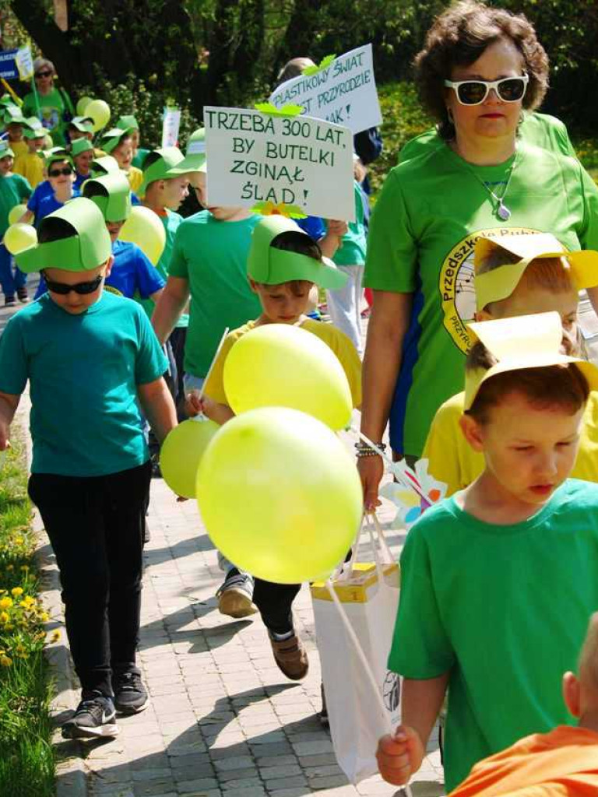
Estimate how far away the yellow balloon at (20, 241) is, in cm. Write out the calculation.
Endpoints: (3, 239), (37, 239)
Physical span ~ 22.0 cm
Apparent span = 37 - 3 = 34 px
Focal length ~ 1550 px
Distance from the camera = focal length * physical span / apparent span = 1550 * 22.0 / 34 = 1002.9 cm
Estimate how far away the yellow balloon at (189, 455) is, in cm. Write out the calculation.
Endpoints: (202, 415), (175, 493)
Physical span ~ 28.0 cm
Apparent span = sqrt((202 - 175)**2 + (493 - 415)**2) = 83 px
Distance from the camera = focal length * physical span / apparent span = 1550 * 28.0 / 83 = 522.9 cm
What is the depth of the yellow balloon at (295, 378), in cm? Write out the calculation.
Endpoints: (223, 382), (350, 382)
Physical span ~ 29.8 cm
Apparent span = 350 - 223 = 127 px
Distance from the camera = focal length * physical span / apparent span = 1550 * 29.8 / 127 = 363.7 cm
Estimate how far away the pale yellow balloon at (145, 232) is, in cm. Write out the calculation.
Endpoints: (132, 206), (155, 266)
Physical span ~ 35.1 cm
Apparent span = sqrt((155 - 132)**2 + (266 - 206)**2) = 64 px
Distance from the camera = focal length * physical span / apparent span = 1550 * 35.1 / 64 = 850.1 cm
